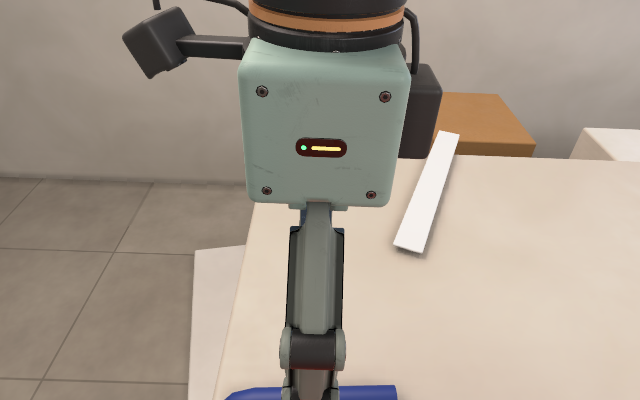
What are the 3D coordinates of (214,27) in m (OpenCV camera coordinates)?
(-0.377, -0.617, 1.500)

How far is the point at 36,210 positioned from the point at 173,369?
1.02 m

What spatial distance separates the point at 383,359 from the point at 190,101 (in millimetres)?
1482

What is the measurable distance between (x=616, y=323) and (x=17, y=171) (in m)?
2.23

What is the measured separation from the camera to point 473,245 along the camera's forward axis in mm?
573

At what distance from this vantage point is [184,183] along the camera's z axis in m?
1.92

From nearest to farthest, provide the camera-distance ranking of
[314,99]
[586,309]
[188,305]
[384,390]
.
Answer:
[314,99] → [384,390] → [586,309] → [188,305]

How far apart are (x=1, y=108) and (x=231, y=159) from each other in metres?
0.94

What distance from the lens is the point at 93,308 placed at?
1.36 meters

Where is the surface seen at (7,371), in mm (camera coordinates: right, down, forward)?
(-883, 485, 1185)

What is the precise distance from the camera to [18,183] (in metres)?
1.88

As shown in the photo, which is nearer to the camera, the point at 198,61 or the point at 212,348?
the point at 212,348

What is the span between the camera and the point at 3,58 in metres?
1.58

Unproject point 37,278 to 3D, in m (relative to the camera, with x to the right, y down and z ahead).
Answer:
(-0.979, 0.272, 1.454)

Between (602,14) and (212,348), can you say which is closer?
(212,348)

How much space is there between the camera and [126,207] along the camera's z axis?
1.77 meters

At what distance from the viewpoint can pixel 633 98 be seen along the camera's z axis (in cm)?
164.6

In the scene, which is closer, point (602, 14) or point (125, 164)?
point (602, 14)

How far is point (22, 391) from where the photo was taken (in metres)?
1.14

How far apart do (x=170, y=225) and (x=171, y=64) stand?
1.60m

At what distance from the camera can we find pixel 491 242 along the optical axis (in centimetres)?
57.9

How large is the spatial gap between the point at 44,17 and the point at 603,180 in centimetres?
176.1

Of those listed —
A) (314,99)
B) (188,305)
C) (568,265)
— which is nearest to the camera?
(314,99)
